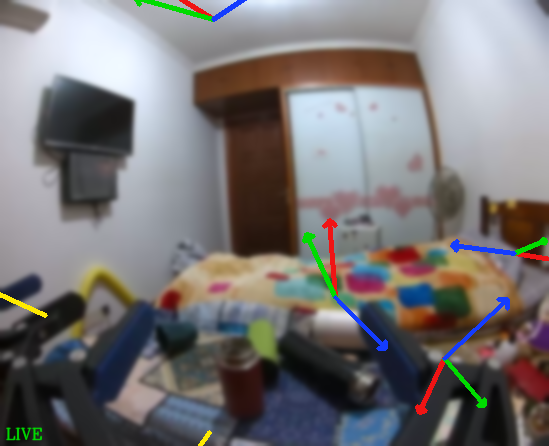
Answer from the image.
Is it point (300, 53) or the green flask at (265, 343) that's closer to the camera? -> The nearer one is the green flask at (265, 343).
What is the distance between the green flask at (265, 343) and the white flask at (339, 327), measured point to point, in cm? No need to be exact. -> About 15 cm apart.
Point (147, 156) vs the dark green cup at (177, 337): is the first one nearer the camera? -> nope
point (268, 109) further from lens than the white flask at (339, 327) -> yep
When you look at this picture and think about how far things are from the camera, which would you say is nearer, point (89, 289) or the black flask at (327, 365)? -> The black flask at (327, 365) is closest.
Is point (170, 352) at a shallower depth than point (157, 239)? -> yep
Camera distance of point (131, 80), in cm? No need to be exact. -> It's about 145 cm away.
